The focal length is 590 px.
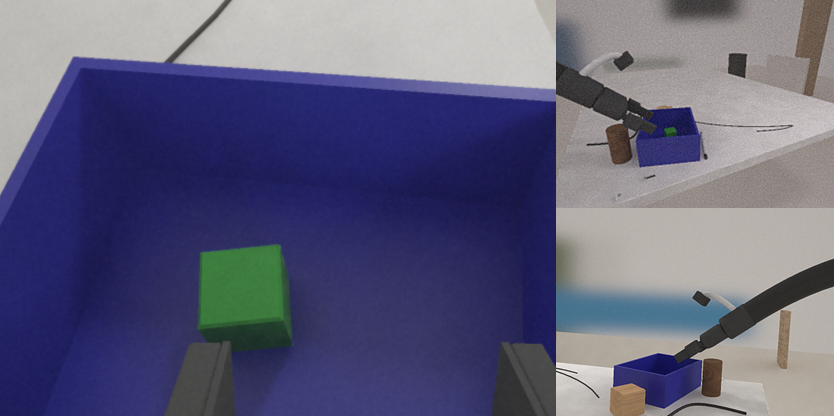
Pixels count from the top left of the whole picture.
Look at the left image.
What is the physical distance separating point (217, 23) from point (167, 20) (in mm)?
30

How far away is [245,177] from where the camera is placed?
0.270 meters

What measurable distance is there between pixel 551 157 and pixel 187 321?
0.151 metres

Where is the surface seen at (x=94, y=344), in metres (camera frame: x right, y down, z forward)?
(-0.073, 0.054, 0.240)

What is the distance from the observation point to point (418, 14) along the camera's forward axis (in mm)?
319

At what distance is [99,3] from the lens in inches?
14.07

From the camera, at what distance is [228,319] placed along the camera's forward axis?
0.675ft

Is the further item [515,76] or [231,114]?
[515,76]

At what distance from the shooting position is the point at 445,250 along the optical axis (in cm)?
24.0

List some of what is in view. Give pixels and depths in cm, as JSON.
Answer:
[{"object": "bin", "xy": [360, 224], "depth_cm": 25.2}, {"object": "block", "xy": [245, 298], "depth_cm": 20.9}]

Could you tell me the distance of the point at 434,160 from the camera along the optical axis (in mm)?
230

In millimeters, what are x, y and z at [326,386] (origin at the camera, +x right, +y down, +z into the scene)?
(18, 66, 219)

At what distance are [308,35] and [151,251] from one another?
0.148 metres

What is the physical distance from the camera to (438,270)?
9.29 inches

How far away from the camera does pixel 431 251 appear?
241 millimetres

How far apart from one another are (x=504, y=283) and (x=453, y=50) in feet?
0.438
